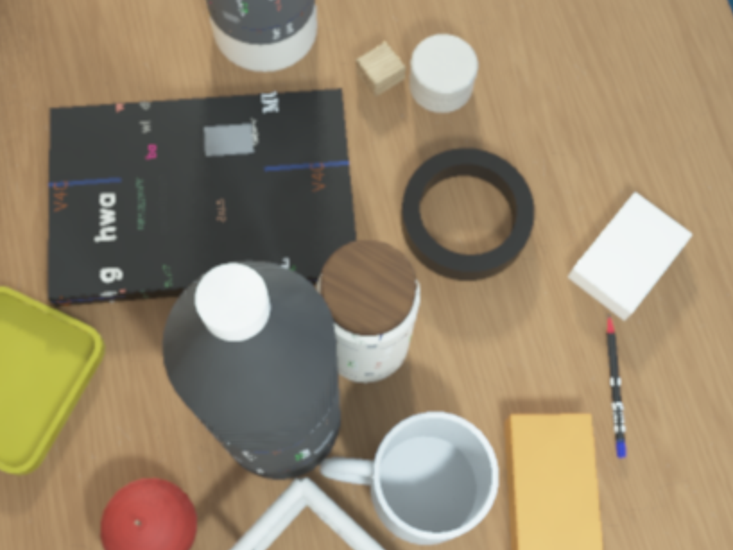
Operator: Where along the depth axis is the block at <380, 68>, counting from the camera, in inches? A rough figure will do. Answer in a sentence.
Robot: The depth is 30 inches.
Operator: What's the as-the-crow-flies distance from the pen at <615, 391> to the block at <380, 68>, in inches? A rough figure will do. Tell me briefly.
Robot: Best guess: 13 inches.
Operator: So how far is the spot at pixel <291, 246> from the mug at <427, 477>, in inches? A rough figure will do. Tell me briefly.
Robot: approx 8 inches
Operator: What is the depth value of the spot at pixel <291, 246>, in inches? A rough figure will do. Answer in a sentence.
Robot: The camera is 28 inches from the spot at pixel <291, 246>.
